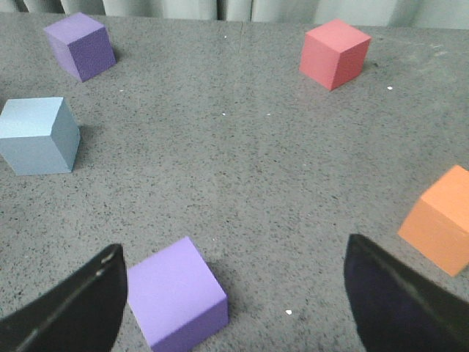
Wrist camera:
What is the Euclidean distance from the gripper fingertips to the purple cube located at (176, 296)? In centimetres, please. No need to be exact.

About 16cm.

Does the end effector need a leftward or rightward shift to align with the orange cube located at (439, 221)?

Right.

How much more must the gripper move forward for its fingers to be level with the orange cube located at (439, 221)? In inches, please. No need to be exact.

About 7in.

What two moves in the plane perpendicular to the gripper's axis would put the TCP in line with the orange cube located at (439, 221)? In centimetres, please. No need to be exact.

Right by 17cm; down by 8cm.

